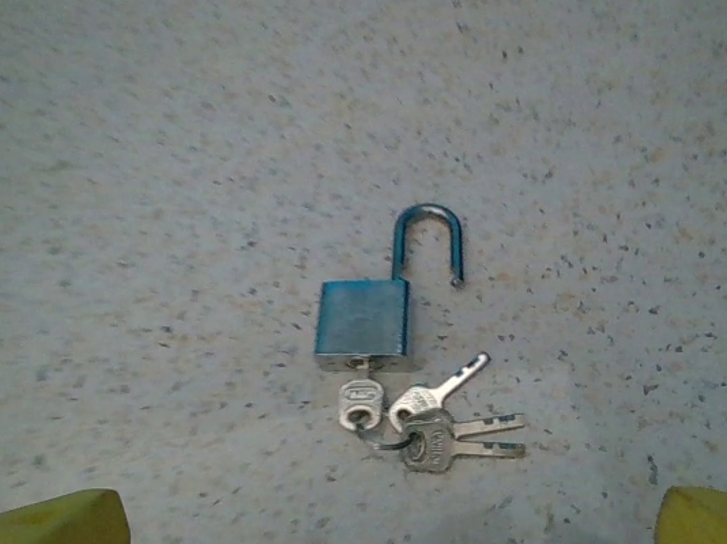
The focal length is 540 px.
1. Does the direction the gripper faces take it within 1cm of the key @ x=421, y=399?
Nope
2. distance from fingertips to the padlock (cm)? Just the number.
7.9
3. How far should I advance the hand so its fingertips are level with the key @ x=421, y=399 (cm)? Just the number.
6.8
